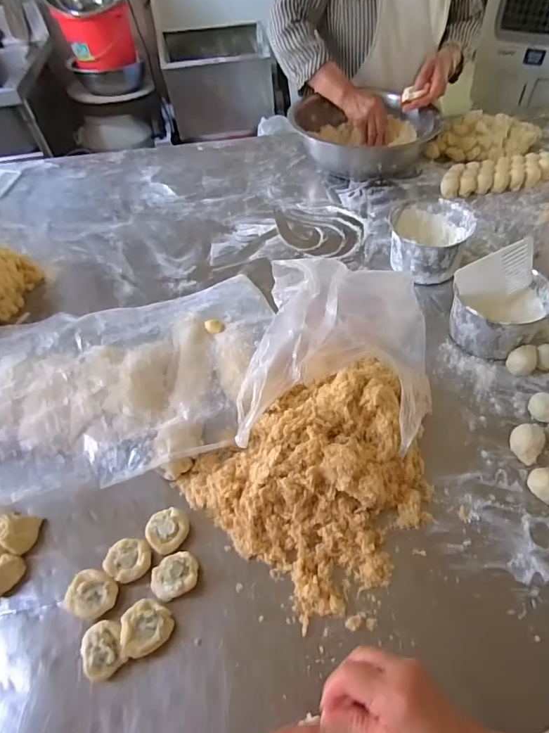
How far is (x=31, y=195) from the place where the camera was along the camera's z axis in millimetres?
1100

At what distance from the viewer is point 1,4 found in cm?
214.3

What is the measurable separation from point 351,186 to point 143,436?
0.783 m

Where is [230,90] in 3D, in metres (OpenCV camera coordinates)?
(-0.184, -1.263, 2.126)

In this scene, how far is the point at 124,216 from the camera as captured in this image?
3.338 feet

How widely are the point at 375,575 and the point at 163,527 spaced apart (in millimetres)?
262

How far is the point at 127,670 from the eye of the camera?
1.440 ft

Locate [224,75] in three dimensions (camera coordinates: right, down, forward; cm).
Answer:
(-20.5, -130.3, 209.0)

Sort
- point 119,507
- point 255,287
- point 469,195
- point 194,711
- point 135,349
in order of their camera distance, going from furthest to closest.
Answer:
point 469,195 → point 255,287 → point 135,349 → point 119,507 → point 194,711

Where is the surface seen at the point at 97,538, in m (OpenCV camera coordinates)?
(-0.221, 0.223, 0.543)

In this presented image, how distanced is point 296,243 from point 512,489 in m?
0.619

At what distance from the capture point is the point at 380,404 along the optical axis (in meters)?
0.537

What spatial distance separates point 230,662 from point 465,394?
472mm

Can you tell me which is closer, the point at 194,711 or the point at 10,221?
the point at 194,711

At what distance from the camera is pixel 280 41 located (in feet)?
3.603

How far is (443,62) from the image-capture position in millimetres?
1055

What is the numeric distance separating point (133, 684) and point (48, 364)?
17.76 inches

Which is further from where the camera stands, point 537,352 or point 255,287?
point 255,287

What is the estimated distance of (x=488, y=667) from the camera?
394mm

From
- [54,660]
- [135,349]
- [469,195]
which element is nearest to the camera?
[54,660]

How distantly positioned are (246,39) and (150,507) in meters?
2.465

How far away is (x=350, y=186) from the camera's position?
1.035m
